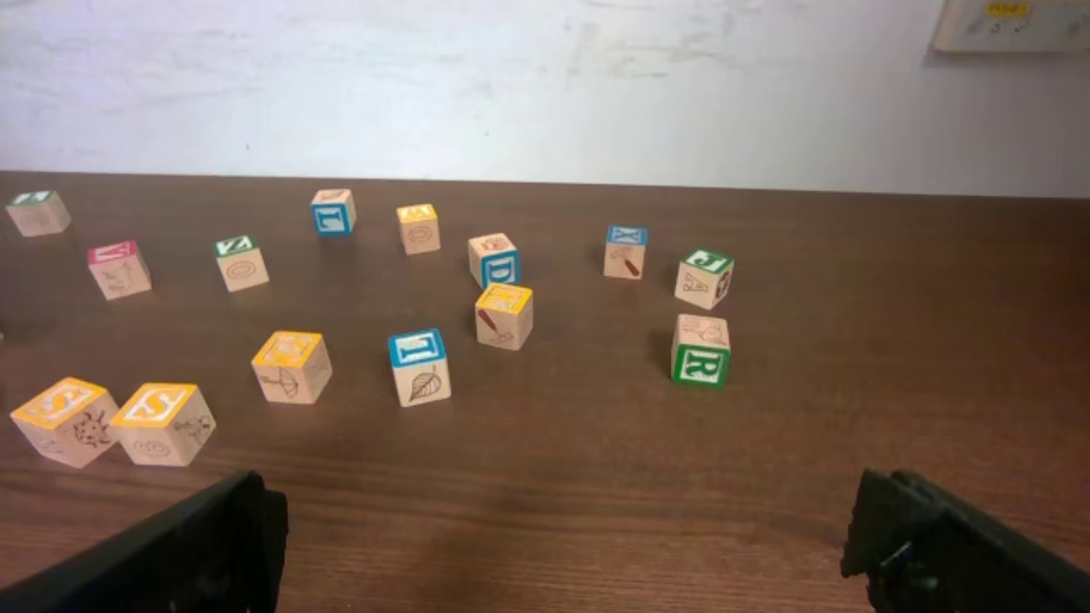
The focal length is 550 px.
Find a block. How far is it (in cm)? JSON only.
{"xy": [62, 419], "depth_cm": 27.3}
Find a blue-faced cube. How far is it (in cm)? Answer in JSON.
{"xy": [331, 205], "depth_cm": 49.0}
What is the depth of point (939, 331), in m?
0.385
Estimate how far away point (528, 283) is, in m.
0.435
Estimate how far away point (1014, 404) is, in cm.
32.6
